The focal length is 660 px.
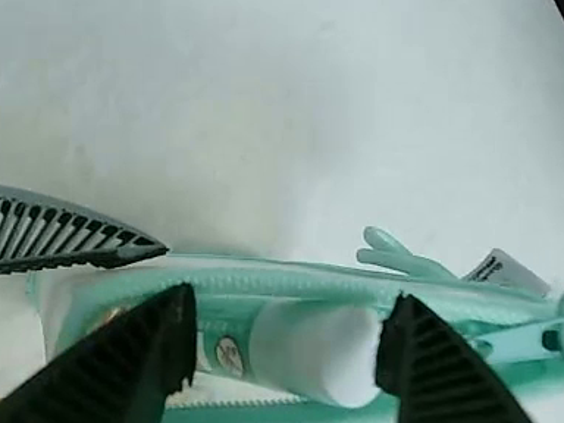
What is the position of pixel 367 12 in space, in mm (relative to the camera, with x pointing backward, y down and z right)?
(-370, -110, 47)

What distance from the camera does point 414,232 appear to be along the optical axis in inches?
14.23

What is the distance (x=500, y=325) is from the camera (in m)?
0.174

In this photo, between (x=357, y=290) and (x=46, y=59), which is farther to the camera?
(x=46, y=59)

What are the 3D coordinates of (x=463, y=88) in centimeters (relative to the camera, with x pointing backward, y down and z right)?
(-38.3, -6.9, 10.2)

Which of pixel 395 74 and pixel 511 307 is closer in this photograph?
pixel 511 307

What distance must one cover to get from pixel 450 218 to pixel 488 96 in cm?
7.6

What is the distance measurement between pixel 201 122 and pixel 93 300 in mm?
186

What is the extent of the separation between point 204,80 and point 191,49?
0.017 metres

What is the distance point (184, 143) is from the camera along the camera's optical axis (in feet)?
1.072

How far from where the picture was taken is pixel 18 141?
30.1 centimetres

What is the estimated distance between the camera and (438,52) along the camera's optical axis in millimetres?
381

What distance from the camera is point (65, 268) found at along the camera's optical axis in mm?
186

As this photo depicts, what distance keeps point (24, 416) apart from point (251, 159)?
0.251 meters

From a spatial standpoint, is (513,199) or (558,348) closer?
(558,348)

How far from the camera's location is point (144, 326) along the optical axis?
0.398 feet

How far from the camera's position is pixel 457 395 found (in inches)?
4.11
